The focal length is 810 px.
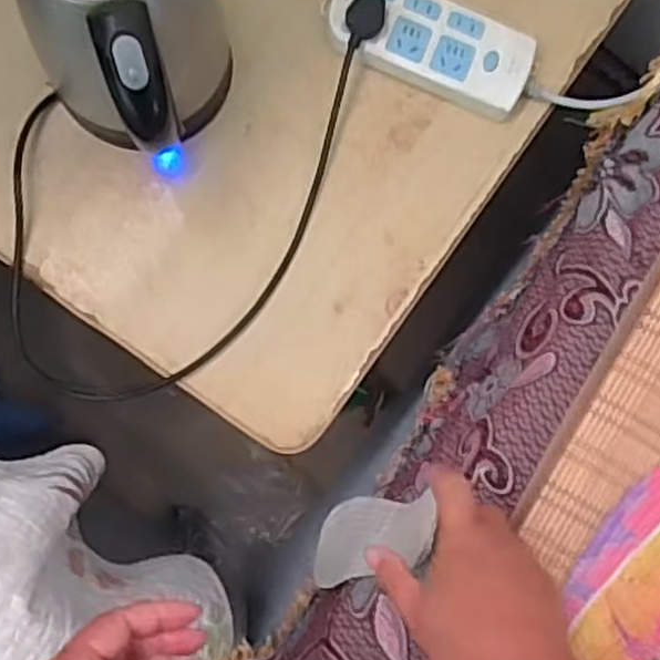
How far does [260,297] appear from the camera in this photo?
727 mm

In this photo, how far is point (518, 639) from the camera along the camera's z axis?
43.0 cm

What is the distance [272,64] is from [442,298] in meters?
0.491

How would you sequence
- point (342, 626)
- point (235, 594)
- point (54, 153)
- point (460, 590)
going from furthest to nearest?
point (235, 594) → point (54, 153) → point (342, 626) → point (460, 590)

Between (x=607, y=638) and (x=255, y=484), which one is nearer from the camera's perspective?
(x=607, y=638)

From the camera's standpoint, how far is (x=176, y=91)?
0.647 m

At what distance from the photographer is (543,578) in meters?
0.474

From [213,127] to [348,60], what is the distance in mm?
133

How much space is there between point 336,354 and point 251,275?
10.3 centimetres

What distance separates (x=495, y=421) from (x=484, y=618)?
190 millimetres

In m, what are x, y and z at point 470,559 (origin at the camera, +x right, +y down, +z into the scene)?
(0.081, 0.132, 0.461)

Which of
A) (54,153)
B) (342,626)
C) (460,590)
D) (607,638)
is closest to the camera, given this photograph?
(460,590)

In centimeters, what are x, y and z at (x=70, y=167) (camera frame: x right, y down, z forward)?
(-22.5, -14.0, 71.6)

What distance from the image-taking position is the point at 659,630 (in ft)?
1.753

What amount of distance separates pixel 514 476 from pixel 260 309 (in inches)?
10.78

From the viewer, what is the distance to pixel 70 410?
43.57 inches

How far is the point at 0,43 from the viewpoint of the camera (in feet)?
2.333

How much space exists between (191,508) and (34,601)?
1.819 ft

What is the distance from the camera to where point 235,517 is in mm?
1116

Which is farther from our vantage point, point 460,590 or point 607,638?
point 607,638

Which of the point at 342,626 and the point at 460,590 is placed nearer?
the point at 460,590

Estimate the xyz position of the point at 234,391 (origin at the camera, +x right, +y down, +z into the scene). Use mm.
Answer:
(-84, 54, 716)

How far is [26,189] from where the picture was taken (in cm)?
71.3
